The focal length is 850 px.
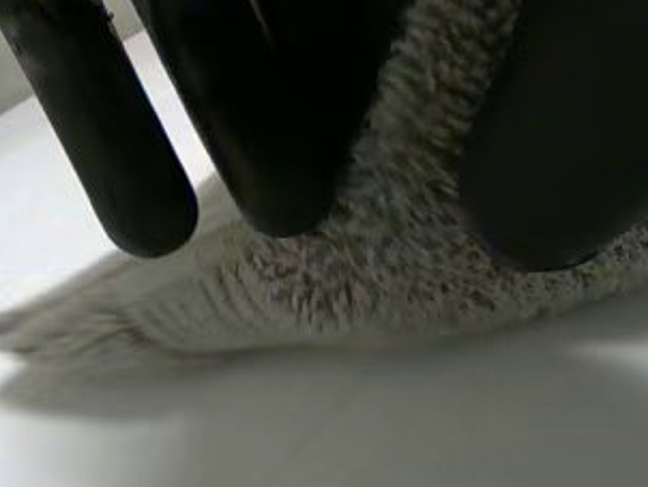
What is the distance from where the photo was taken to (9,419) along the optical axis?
0.328m

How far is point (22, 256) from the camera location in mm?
430

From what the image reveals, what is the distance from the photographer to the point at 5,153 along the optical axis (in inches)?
22.17

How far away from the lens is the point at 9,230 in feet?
1.508

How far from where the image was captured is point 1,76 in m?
0.649

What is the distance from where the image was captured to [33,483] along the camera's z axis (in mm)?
295

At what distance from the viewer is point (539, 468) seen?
22.8cm
